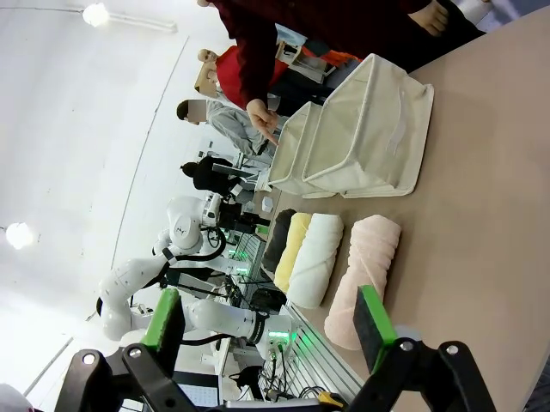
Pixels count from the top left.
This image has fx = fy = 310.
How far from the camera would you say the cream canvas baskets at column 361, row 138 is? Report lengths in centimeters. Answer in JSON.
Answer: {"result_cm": 46.1}
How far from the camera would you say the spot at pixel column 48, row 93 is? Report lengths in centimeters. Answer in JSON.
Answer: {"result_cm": 396.9}
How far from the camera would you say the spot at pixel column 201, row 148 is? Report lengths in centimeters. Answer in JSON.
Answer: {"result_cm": 500.8}
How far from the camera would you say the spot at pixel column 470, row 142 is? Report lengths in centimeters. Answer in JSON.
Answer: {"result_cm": 38.2}
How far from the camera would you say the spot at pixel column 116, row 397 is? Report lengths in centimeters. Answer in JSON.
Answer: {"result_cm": 8.4}
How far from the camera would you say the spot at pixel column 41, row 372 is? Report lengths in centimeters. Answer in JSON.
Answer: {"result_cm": 228.7}
